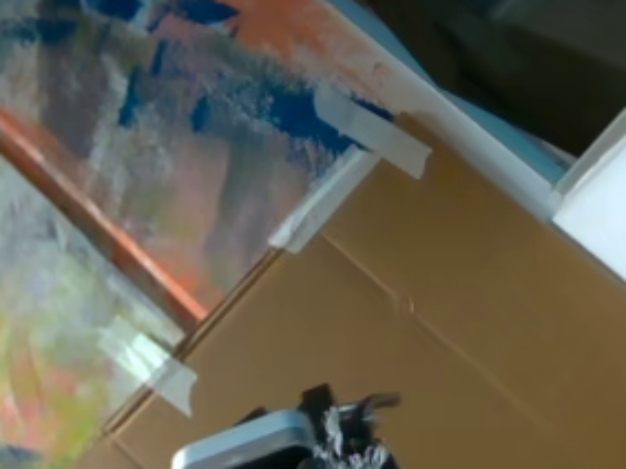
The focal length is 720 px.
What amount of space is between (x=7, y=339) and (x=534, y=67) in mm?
782

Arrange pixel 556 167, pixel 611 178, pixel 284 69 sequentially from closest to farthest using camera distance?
pixel 611 178 < pixel 556 167 < pixel 284 69

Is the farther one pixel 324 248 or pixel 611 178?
pixel 324 248

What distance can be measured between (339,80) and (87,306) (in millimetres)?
481

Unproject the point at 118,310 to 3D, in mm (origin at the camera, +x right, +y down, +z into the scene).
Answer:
(-262, 104, 977)

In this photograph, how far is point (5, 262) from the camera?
39.42 inches

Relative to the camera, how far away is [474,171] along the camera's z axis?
1014 millimetres

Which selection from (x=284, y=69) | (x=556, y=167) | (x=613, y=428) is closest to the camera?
(x=613, y=428)

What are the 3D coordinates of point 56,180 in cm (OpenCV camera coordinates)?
(-36.4, -7.7, 103.3)

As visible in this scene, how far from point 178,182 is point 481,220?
42.9cm

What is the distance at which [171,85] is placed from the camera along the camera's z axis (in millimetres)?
1070

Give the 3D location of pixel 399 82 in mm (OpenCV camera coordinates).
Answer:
(128, -222, 1060)

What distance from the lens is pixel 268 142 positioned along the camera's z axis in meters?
1.04

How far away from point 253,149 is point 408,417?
16.92 inches

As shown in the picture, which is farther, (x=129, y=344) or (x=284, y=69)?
(x=284, y=69)

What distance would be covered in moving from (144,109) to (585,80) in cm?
60.7

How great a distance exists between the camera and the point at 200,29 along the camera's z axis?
3.597 ft

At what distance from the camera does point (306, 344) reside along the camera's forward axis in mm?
949

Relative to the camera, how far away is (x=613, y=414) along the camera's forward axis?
908 mm

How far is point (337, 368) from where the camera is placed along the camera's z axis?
3.076 feet

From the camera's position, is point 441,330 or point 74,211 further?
point 74,211

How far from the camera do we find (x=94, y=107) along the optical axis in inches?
41.91

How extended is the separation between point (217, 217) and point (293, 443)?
834 mm
